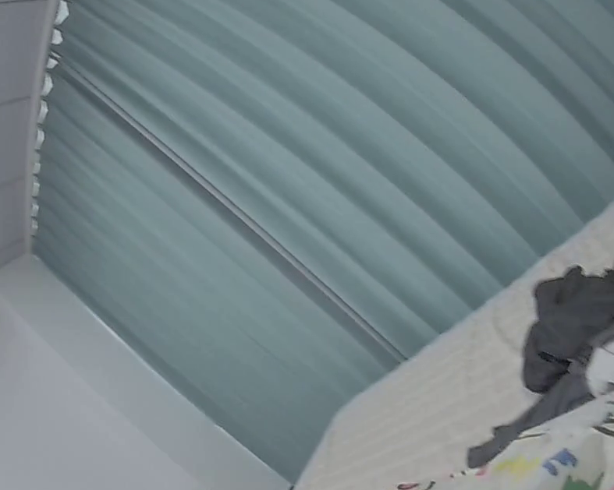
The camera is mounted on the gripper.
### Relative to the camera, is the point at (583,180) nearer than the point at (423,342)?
yes

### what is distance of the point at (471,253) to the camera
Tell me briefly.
About 1.5 m from the camera.

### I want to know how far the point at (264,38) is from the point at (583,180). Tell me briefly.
Roughly 1.3 m in a straight line.

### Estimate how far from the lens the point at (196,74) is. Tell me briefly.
It's roughly 1.8 m from the lens.

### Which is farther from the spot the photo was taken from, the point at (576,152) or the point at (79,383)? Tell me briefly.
The more distant is the point at (79,383).

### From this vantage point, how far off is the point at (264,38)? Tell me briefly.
About 1.6 m from the camera.

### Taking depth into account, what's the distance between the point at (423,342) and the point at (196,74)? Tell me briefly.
About 1.6 m, straight-line.

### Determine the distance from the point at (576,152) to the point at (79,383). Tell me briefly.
3.2 m or so.

